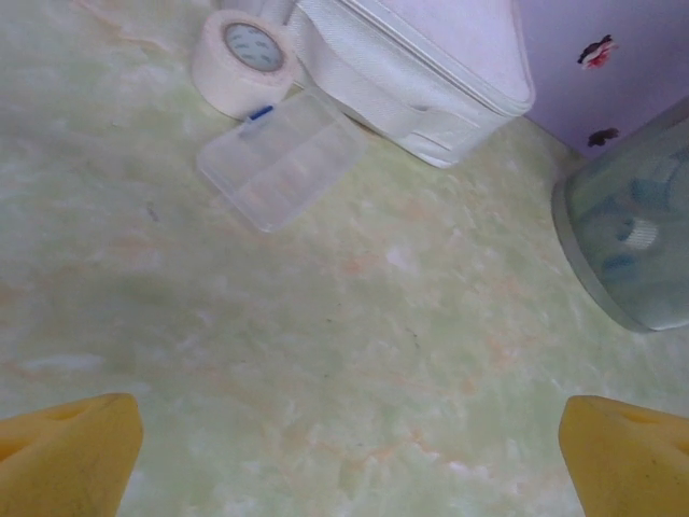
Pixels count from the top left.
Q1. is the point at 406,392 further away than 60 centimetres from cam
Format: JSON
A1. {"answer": false}

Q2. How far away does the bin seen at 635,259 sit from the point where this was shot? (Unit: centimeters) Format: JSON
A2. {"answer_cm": 40.5}

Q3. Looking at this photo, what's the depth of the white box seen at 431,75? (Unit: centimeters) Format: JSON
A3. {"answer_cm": 31.2}

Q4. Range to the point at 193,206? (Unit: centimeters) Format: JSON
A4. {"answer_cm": 25.0}

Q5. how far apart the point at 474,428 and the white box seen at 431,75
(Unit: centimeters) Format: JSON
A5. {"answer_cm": 25.5}

